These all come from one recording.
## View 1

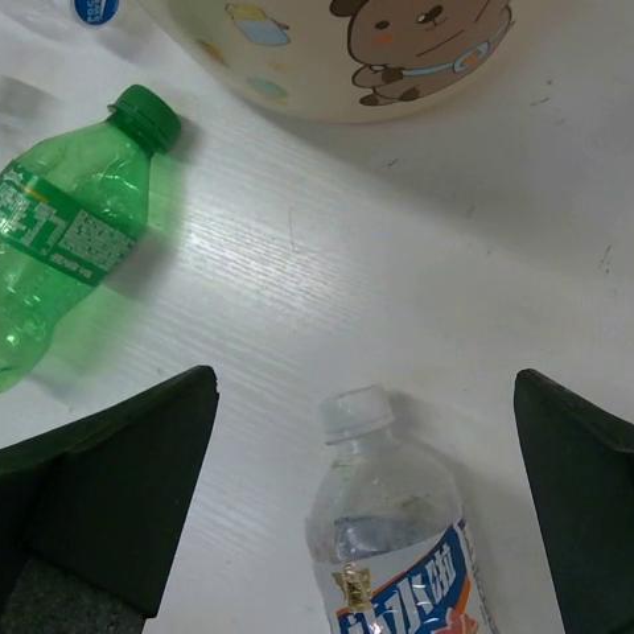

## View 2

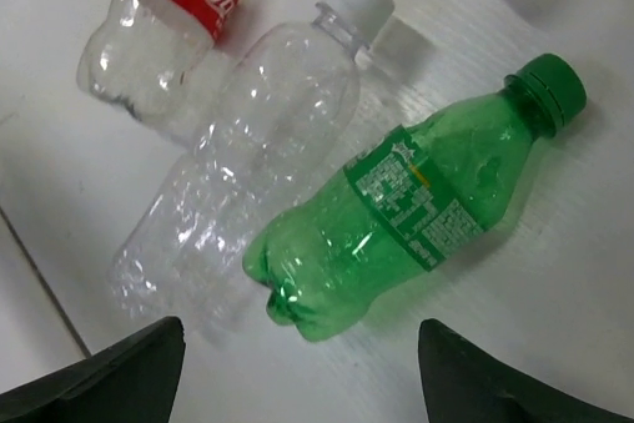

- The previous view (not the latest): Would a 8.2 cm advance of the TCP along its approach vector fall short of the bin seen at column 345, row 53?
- Yes.
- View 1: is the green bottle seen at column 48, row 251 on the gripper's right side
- No.
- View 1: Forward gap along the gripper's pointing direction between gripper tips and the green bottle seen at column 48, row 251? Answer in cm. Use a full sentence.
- Measured along the approach axis, the fingertips are short of the green bottle seen at column 48, row 251 by 8.0 cm.
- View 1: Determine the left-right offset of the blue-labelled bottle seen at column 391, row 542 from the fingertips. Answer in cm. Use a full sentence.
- The arm's lateral step to align the jaws with the blue-labelled bottle seen at column 391, row 542 is 0.9 cm to the right.
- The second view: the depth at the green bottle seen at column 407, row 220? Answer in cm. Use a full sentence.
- The depth of the green bottle seen at column 407, row 220 is 19.2 cm.
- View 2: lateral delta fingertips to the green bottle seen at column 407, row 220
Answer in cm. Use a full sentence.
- Laterally, the green bottle seen at column 407, row 220 lies away from the gripper tips by 4.0 cm to the right.
